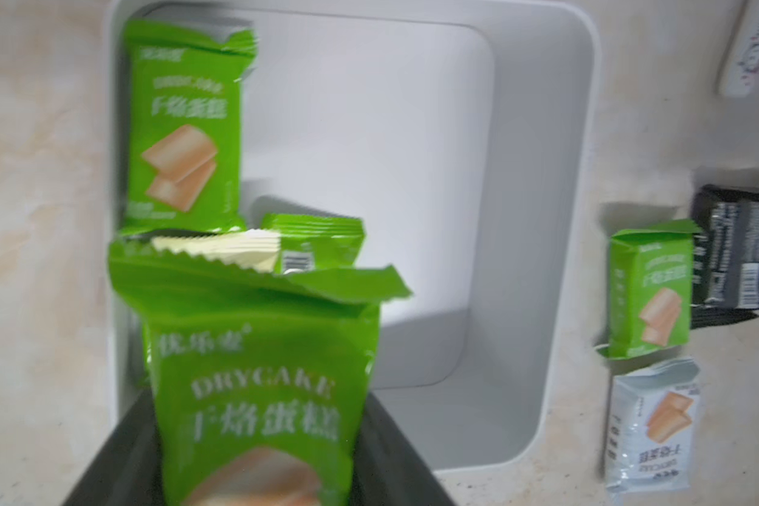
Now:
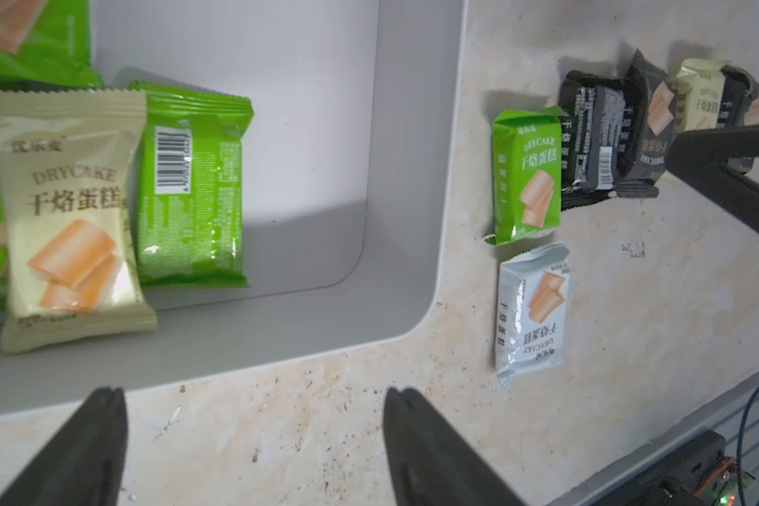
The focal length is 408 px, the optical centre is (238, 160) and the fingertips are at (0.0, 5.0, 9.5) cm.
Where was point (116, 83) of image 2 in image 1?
[254, 213]
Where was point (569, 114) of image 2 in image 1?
[704, 229]
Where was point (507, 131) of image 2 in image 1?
[626, 247]
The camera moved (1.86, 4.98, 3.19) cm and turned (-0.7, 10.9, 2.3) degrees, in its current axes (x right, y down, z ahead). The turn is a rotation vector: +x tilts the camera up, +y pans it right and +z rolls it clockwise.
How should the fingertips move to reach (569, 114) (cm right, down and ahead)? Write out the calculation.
In image 1: (704, 229)
Lens distortion: small, but non-square pixels can throw off triangulation
Depth ≈ 24.5 cm
Right of the camera = (x - centre x) * depth / focal length = (569 - 238) * 24.5 / 408 = 19.9 cm
Down from the camera = (y - centre y) * depth / focal length = (114 - 160) * 24.5 / 408 = -2.8 cm
From the fingertips = (right, down, depth) - fingertips = (19.9, -2.8, 24.5) - (0.0, 5.0, 9.5) = (19.9, -7.8, 15.0) cm
Between the fingers? no
